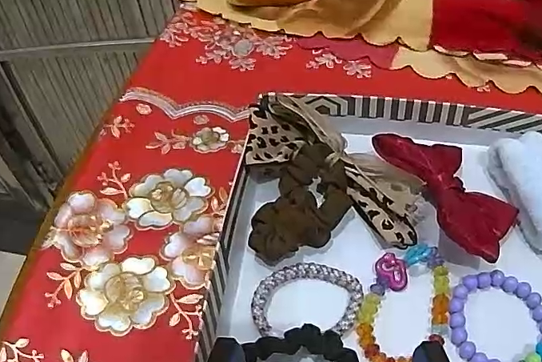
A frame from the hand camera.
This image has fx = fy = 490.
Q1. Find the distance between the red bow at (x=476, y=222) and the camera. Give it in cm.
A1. 27.8 cm or so.

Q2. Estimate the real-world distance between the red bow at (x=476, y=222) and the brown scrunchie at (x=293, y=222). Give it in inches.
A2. My estimate is 4.2 in.

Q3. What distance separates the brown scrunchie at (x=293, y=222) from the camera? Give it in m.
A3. 0.288 m.

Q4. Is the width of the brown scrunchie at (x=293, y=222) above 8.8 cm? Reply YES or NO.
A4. NO

